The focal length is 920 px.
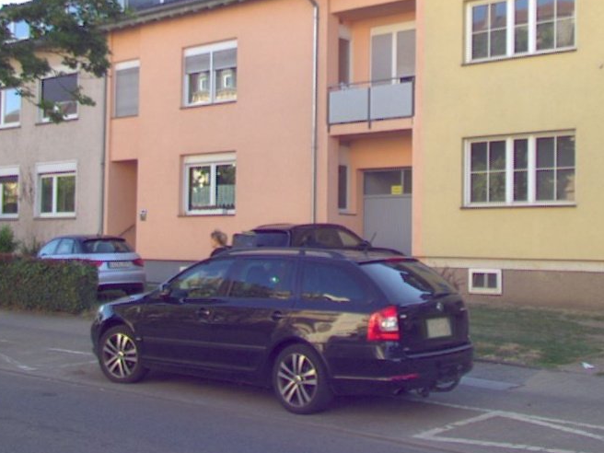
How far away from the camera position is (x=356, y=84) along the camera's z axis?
76.8 ft

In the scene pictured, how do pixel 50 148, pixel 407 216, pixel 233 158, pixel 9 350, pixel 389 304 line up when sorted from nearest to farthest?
1. pixel 389 304
2. pixel 9 350
3. pixel 407 216
4. pixel 233 158
5. pixel 50 148

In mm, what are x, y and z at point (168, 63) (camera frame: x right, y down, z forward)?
(-3854, -4552, 26227)

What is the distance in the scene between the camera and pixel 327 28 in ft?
74.6

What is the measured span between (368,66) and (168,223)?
7256 mm

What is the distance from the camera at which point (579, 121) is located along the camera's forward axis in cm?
1853

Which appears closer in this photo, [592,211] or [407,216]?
[592,211]

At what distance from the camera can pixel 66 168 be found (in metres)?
29.5

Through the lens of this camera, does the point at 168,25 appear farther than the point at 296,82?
Yes

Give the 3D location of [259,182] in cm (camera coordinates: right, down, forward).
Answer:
(-112, -110, 2389)

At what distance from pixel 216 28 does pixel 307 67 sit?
11.4ft

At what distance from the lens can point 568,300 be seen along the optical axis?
18.8 meters

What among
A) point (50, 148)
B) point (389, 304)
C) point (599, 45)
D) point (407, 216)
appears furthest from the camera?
point (50, 148)

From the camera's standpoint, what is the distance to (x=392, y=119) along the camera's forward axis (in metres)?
21.5

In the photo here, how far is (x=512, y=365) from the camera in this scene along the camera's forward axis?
11.2m

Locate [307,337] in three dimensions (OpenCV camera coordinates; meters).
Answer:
(0.05, 0.96, 8.23)

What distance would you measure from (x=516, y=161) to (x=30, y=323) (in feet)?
34.4

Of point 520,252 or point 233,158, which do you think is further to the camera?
point 233,158

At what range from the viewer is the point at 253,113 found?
24120 millimetres

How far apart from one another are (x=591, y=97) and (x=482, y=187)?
4.54 m

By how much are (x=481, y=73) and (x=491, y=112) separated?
2.95 feet

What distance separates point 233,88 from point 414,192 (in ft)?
22.9

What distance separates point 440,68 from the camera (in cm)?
2057
